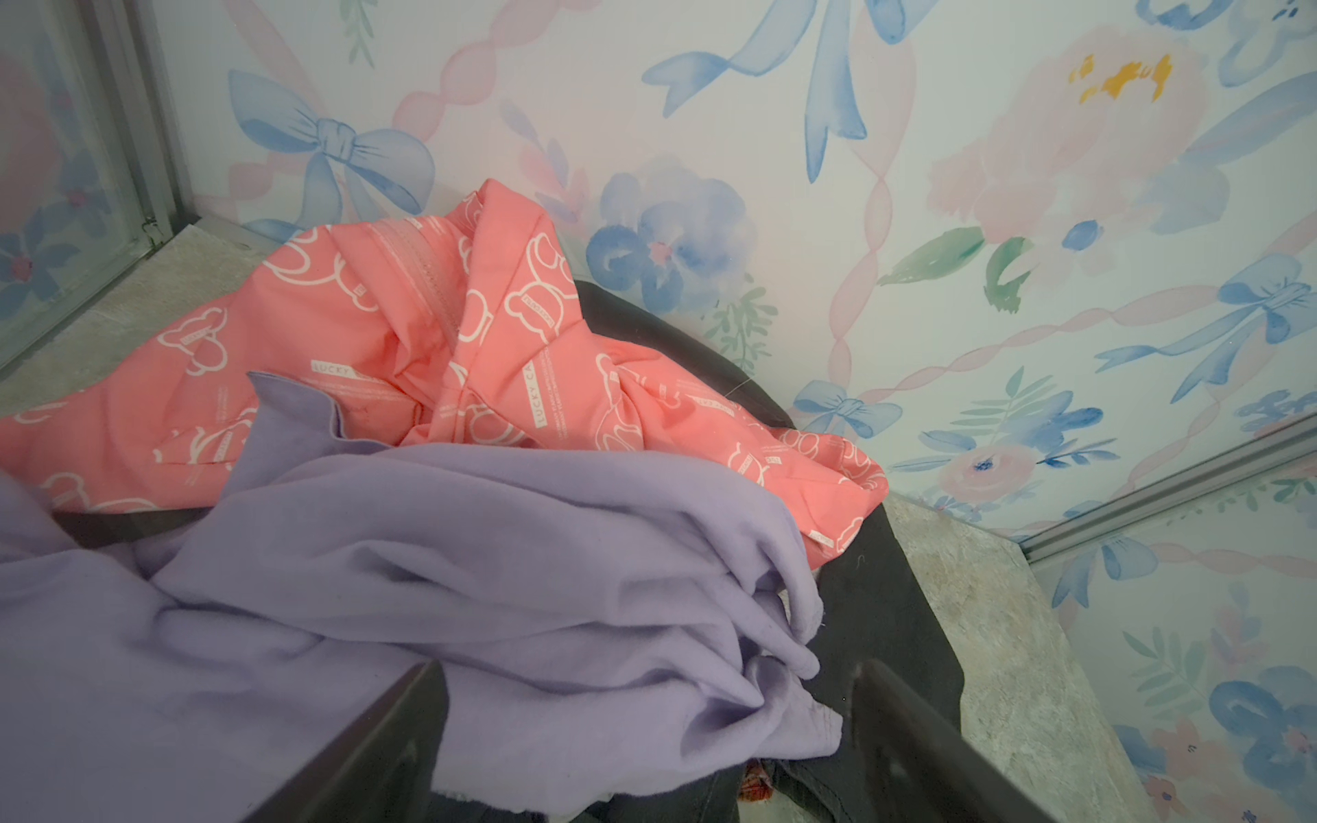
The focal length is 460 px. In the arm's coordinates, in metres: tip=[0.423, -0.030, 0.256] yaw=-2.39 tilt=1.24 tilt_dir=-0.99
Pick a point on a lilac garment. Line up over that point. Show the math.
Lilac garment: at (583, 575)
Spot straight below the gripper: (497, 771)
Error right in the image ≈ 0.009 m
Error up in the image ≈ 0.052 m
Image right, in the arm's axes = (cos(yaw), sin(yaw)) = (cos(-2.39), sin(-2.39)) = (-0.731, -0.683)
Image up, in the arm's axes = (-sin(yaw), cos(yaw)) = (0.683, -0.731)
Move = error right * image right + error up * image up = 0.009 * (-0.731, -0.683) + 0.052 * (0.683, -0.731) = (0.029, -0.044) m
Target = tip + move = (0.423, -0.030) + (0.029, -0.044) = (0.452, -0.074) m
Distance to move = sqrt(0.029^2 + (-0.044)^2) = 0.053 m
Lined up already (within 0.02 m)? 0.053 >= 0.02, so no
